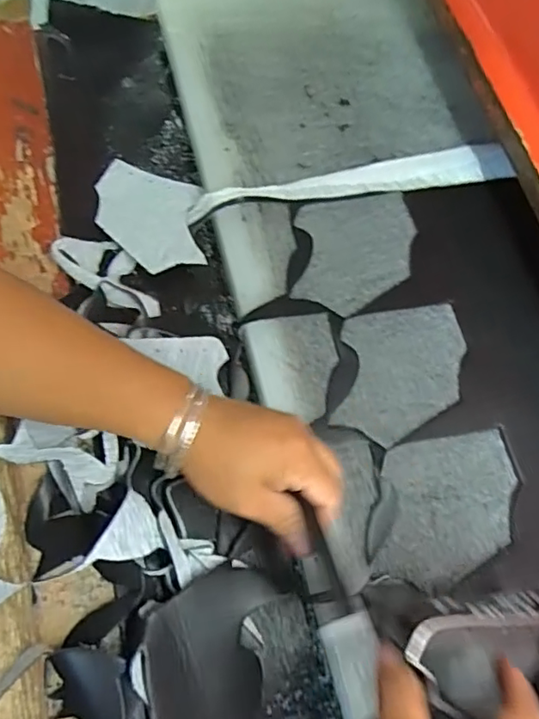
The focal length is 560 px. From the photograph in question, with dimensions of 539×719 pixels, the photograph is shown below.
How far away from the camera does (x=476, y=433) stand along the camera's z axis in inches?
17.84

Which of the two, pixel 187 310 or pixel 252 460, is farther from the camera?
pixel 187 310

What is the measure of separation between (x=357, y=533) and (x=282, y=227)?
26.2 cm

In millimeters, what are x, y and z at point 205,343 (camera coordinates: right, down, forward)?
(-54, -13, 459)

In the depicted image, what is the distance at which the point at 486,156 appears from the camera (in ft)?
1.767

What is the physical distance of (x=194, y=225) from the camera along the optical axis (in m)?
0.500

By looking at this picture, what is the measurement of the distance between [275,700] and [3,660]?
188mm

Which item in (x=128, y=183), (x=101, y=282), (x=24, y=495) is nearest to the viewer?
(x=24, y=495)

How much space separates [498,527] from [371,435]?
112 mm

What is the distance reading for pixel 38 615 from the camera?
385 millimetres

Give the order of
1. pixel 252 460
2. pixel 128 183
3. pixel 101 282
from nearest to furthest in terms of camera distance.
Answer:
pixel 252 460 → pixel 101 282 → pixel 128 183

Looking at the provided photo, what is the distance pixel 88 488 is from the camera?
388 millimetres

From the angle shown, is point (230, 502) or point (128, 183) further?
point (128, 183)

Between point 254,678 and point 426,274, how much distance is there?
1.132 feet

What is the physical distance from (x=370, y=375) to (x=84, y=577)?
0.866ft

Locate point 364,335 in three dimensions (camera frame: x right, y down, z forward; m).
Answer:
(0.079, -0.020, 0.470)

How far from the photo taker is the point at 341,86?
1.799ft

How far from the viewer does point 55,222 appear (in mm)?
480

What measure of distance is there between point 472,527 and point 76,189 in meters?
0.436

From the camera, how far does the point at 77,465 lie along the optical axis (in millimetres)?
388

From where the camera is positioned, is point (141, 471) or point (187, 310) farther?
point (187, 310)

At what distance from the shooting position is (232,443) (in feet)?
1.149

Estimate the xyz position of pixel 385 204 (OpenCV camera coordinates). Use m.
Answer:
(0.106, -0.143, 0.514)
